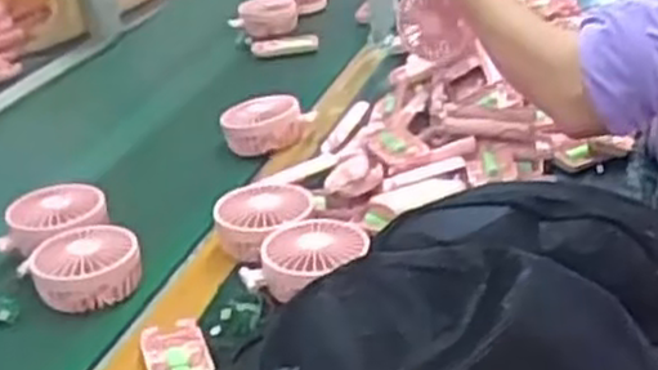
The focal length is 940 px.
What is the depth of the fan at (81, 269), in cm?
79.9
